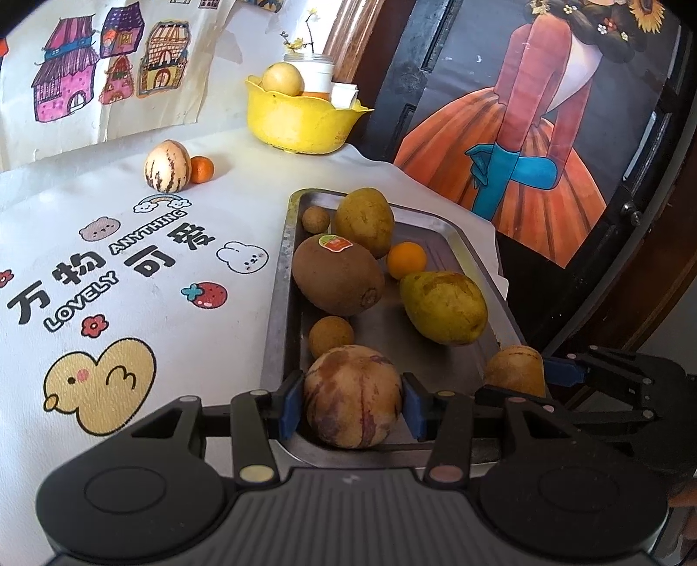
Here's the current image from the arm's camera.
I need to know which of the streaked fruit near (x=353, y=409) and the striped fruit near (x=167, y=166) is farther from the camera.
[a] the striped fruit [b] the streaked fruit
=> [a] the striped fruit
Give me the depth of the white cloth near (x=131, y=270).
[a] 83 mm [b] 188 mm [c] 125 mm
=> [b] 188 mm
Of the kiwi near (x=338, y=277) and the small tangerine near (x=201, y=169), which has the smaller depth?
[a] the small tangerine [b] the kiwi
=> [b] the kiwi
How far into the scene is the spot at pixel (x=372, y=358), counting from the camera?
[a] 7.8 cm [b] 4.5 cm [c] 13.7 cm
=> [c] 13.7 cm
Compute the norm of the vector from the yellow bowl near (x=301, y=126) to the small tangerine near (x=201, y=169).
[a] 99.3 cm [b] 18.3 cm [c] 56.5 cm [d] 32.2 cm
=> [b] 18.3 cm
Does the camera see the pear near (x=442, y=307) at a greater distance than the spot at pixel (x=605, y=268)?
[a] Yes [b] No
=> [b] No
